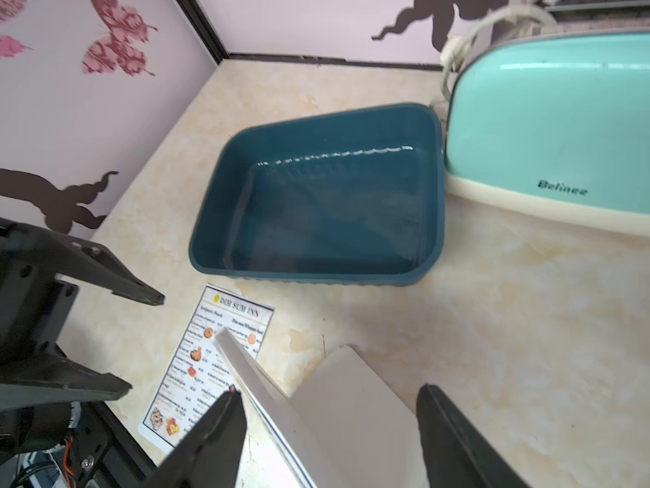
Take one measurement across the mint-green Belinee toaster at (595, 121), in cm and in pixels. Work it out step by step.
Actual span: about 19.6 cm
Edge pixels: (595, 23), (595, 226)
Span in the image = 226 - 23 = 203 px
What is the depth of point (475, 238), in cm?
37.4
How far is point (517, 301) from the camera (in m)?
0.330
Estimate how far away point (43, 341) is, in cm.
21.2
